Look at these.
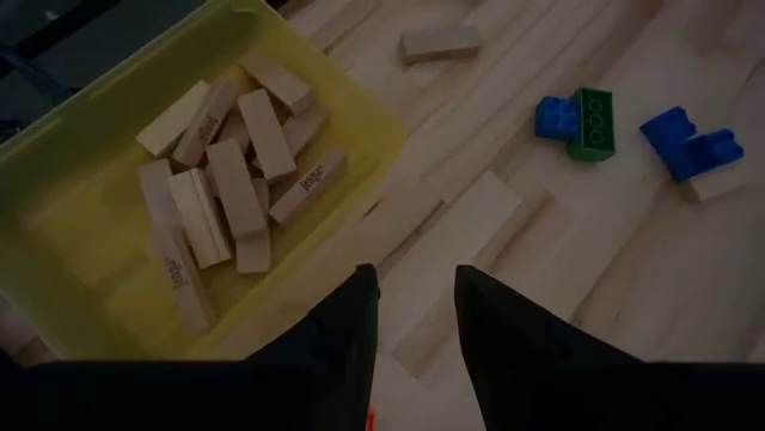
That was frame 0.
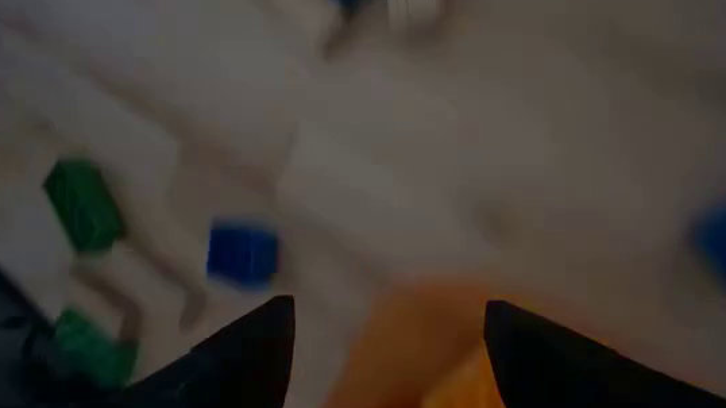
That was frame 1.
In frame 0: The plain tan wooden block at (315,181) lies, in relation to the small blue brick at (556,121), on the left side of it in the image.
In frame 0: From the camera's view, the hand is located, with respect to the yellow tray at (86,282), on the right.
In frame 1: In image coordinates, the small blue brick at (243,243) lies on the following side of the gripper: left.
